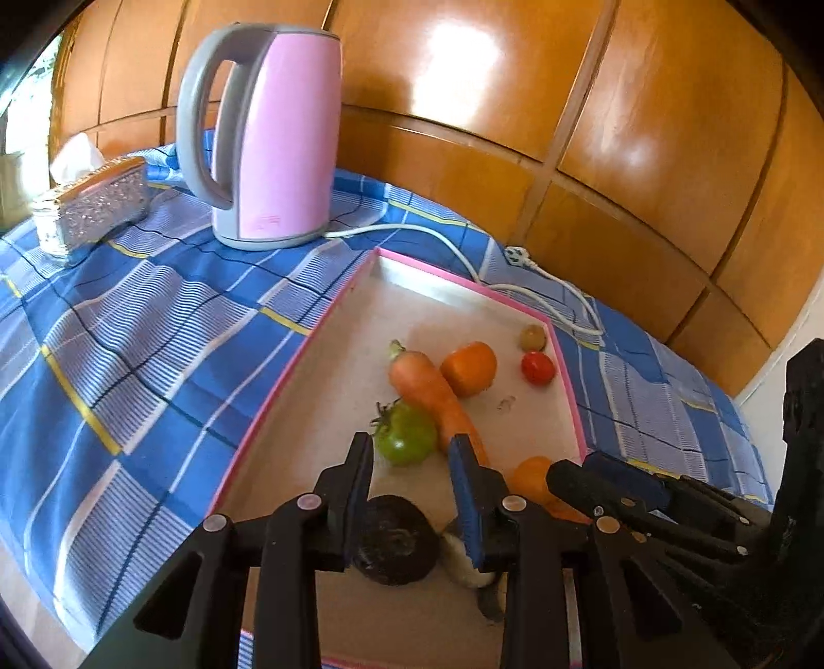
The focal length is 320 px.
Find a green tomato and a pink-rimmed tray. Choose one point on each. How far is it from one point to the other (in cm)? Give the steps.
Green tomato: at (407, 435), depth ≈ 15.4 cm
Pink-rimmed tray: at (330, 330), depth ≈ 21.4 cm
Difference in the image plane ≈ 7.9 cm
Depth difference = 21.4 − 15.4 = 6.0 cm
Straight-line distance = √(difference in the image plane² + depth difference²) = √(7.9² + 6.0²) = 9.9 cm
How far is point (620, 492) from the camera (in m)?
0.10
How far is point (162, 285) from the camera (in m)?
0.21
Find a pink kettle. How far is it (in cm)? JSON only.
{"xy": [278, 139], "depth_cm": 21.9}
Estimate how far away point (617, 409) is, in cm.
27.8
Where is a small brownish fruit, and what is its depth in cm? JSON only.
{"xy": [532, 337], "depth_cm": 28.2}
